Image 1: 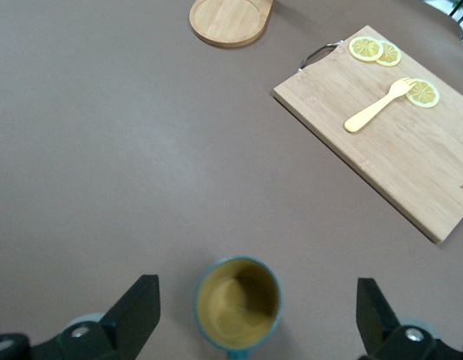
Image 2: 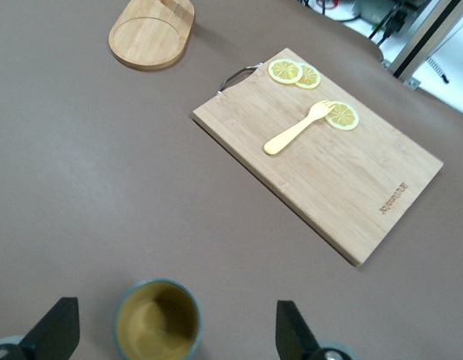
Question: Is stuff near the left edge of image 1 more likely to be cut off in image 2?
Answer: Yes

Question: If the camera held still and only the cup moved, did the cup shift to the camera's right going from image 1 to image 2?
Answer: No

